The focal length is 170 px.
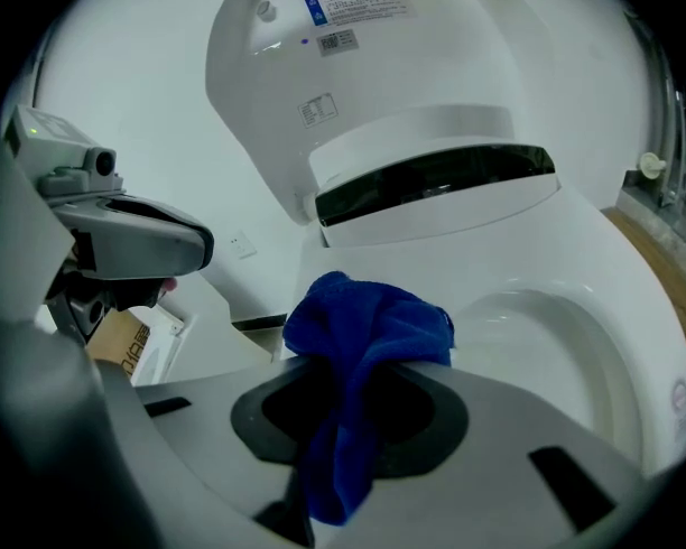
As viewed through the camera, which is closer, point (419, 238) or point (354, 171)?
point (419, 238)

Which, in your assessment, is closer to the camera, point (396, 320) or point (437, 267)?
point (396, 320)

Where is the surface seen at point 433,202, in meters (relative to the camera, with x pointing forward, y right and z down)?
(0.138, 0.084, -0.068)

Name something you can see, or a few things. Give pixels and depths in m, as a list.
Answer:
- black panel (436, 178): 0.135 m
- blue cloth (373, 324): 0.101 m

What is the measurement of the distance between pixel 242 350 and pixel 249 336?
358 mm

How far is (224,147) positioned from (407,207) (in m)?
0.440

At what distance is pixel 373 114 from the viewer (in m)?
0.165

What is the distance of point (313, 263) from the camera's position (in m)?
0.178

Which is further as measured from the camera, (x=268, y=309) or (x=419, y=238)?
(x=268, y=309)

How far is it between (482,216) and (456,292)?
3.24 inches

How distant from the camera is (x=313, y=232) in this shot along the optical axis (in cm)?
19.7

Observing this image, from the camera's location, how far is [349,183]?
0.170 m

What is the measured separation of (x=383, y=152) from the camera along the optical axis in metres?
0.191

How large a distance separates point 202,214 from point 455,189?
631 mm

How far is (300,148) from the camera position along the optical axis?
0.643ft

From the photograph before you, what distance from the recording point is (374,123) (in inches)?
6.76

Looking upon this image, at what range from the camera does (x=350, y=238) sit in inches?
6.71

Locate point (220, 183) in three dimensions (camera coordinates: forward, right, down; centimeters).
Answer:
(36.0, -32.7, -24.0)
